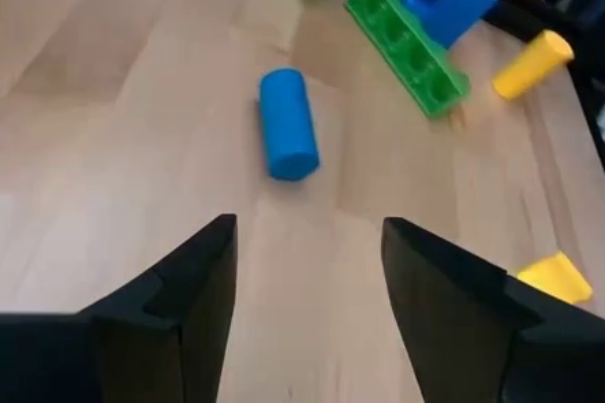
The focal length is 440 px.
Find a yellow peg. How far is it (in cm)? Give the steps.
Location: (530, 66)
Opposite edges: (519, 53), (542, 80)
Span in the image = √((542 − 519)² + (80 − 53)²) = 35 px
True span ≈ 3.1 cm
Distance from the camera = focal length × true span / span in the image = 440 × 3.1 / 35 = 39.0 cm
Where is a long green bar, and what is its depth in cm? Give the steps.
Location: (406, 44)
Opposite edges: (385, 61), (424, 31)
Span in the image = √((424 − 385)² + (61 − 31)²) = 49 px
True span ≈ 3.6 cm
Distance from the camera = focal length × true span / span in the image = 440 × 3.6 / 49 = 32.3 cm
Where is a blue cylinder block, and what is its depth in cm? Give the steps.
Location: (288, 123)
Opposite edges: (277, 68), (295, 180)
Span in the image = √((295 − 277)² + (180 − 68)²) = 113 px
True span ≈ 6.9 cm
Distance from the camera = focal length × true span / span in the image = 440 × 6.9 / 113 = 26.9 cm
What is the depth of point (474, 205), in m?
0.314
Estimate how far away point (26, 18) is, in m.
0.249
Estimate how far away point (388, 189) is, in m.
0.289
